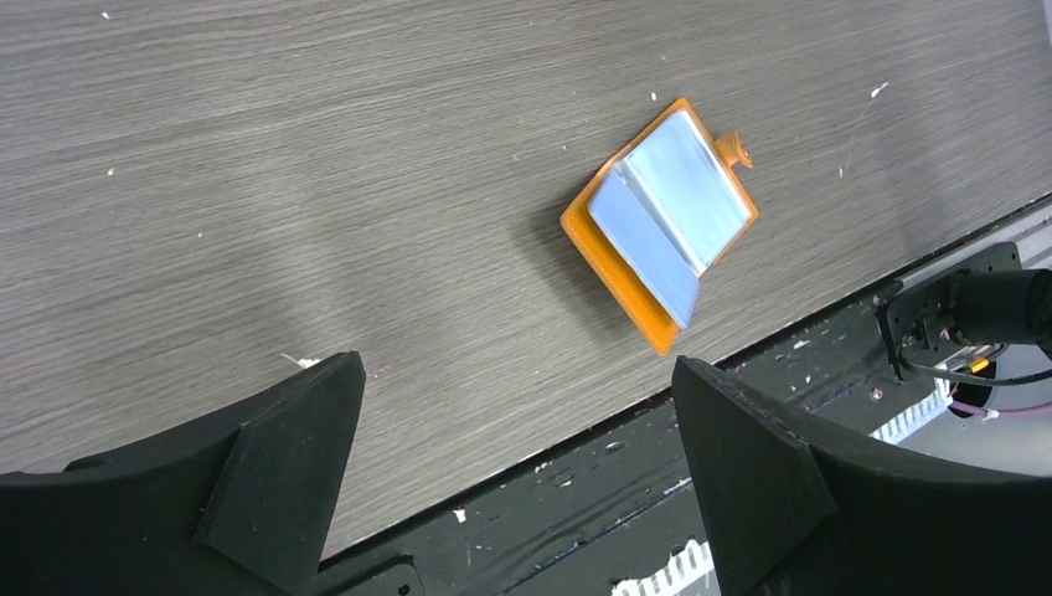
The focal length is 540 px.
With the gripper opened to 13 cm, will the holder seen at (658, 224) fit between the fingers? yes
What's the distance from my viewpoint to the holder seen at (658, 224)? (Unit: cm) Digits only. 34.9
